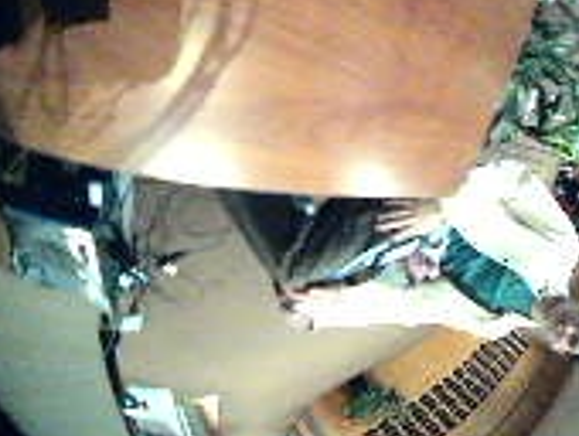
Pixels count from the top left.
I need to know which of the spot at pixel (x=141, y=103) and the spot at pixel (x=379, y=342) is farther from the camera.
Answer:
My answer is the spot at pixel (x=379, y=342).
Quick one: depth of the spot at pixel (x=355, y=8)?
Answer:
The spot at pixel (x=355, y=8) sits about 14.1 centimeters away.
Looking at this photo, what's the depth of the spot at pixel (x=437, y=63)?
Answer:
Depth: 19.0 centimeters.
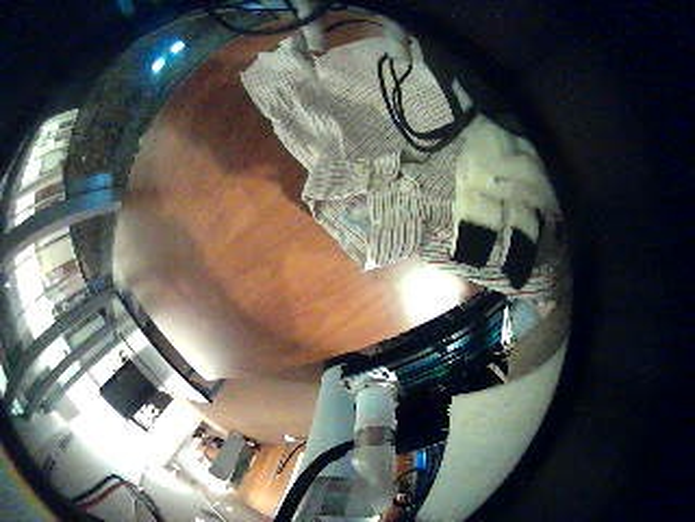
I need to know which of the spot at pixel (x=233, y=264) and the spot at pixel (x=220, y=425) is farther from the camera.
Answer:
My answer is the spot at pixel (x=220, y=425).
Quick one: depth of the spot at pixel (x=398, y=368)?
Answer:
The spot at pixel (x=398, y=368) sits about 30.7 centimeters away.
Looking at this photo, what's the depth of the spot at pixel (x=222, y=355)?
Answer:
Depth: 40.7 centimeters.
